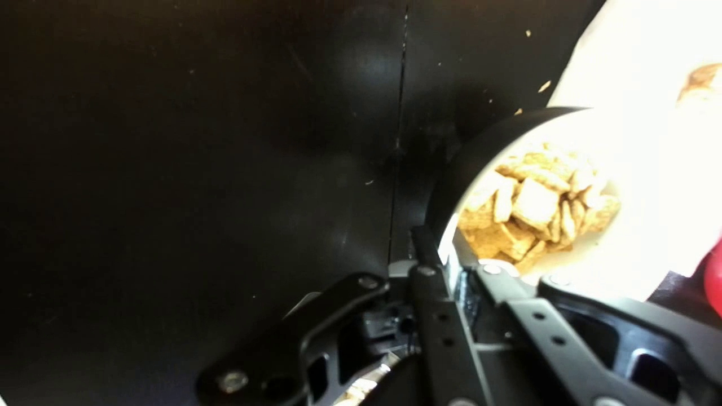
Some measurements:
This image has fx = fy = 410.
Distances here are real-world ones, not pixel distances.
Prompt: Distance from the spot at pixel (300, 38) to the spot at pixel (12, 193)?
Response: About 163 mm, straight-line.

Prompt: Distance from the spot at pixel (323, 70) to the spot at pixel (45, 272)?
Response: About 185 mm, straight-line.

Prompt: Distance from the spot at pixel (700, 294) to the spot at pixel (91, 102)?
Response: About 397 mm, straight-line.

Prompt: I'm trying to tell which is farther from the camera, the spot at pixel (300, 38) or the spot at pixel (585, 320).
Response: Probably the spot at pixel (300, 38).

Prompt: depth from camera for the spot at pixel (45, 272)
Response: Somewhere near 224 mm.

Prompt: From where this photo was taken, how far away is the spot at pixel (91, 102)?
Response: Somewhere near 195 mm.

